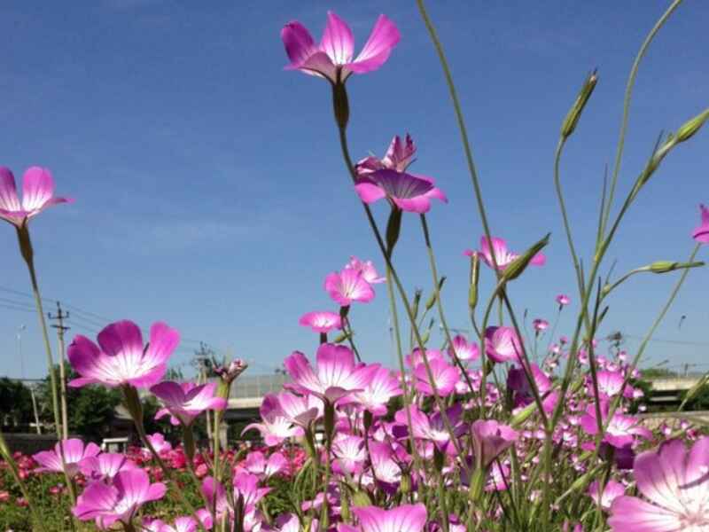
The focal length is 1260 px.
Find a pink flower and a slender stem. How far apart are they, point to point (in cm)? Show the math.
Pink flower: at (338, 49), depth ≈ 49.8 cm
Slender stem: at (401, 290), depth ≈ 47.7 cm
Offset in the image plane ≈ 9.8 cm
Depth offset = 49.8 − 47.7 = 2.1 cm
Total distance = √(offset in the image plane² + depth offset²) = √(9.8² + 2.1²) = 10.0 cm
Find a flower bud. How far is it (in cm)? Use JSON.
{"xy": [579, 105], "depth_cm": 52.8}
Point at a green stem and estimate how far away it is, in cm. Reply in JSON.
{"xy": [42, 322], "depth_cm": 53.3}
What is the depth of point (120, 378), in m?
0.48
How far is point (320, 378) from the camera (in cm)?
53.8
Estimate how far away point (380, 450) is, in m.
0.66
